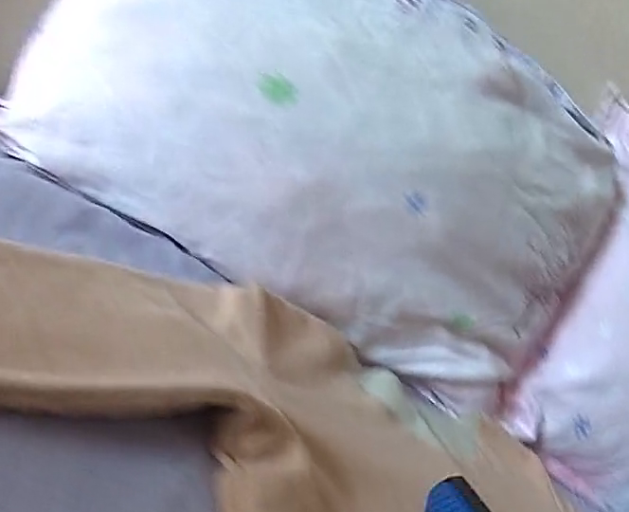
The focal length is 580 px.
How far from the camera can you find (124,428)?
8.51 inches

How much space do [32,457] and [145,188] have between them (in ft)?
0.802

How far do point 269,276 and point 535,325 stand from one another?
0.288 m

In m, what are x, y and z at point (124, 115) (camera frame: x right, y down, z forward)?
(-0.124, -0.097, 0.370)

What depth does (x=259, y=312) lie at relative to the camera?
1.203 ft

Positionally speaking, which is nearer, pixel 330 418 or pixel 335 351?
pixel 330 418

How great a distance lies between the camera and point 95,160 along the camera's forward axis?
0.376 metres

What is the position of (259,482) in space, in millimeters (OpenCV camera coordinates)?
(-21, 92, 225)

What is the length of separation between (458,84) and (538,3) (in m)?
0.245

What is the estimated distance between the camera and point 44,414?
192mm

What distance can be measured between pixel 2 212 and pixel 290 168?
19.0 centimetres

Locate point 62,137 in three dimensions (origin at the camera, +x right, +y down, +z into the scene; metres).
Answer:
(-0.170, -0.086, 0.370)

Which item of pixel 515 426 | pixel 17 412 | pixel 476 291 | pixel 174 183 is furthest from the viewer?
pixel 515 426

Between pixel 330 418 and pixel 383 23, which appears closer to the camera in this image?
pixel 330 418

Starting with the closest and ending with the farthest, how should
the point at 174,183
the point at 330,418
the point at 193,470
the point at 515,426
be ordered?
the point at 193,470
the point at 330,418
the point at 174,183
the point at 515,426

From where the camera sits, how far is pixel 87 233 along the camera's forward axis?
346 mm

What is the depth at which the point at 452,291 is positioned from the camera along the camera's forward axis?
0.468 meters

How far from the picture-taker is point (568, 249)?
1.730 ft

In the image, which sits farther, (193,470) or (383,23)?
(383,23)

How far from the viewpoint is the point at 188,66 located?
1.225 feet

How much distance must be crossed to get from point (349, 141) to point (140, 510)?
0.960 ft

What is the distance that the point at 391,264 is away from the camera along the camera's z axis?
43.8 centimetres

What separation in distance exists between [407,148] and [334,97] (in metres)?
0.066
